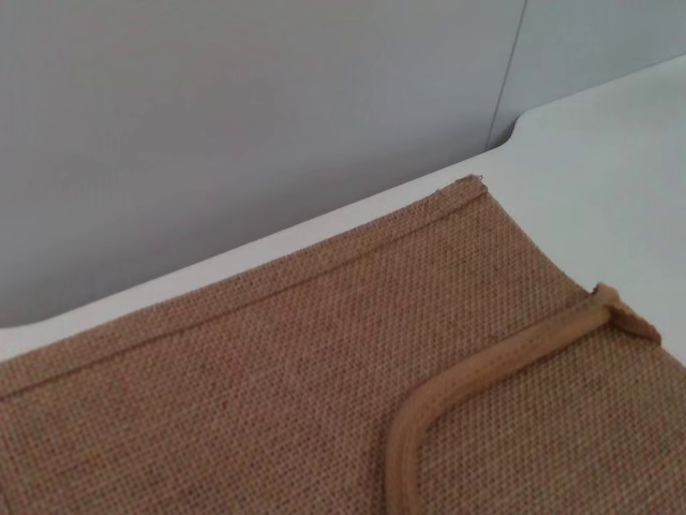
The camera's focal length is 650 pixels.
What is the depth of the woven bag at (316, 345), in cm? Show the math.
Real size ≈ 24.2 cm
Opposite edges: (48, 345), (658, 345)
Apparent size = 658 - 48 = 610 px
Depth = focal length * real size / apparent size = 650 * 24.2 / 610 = 25.8 cm
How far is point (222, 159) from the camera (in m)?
0.326
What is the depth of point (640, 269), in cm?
34.0
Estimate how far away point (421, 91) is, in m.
0.388
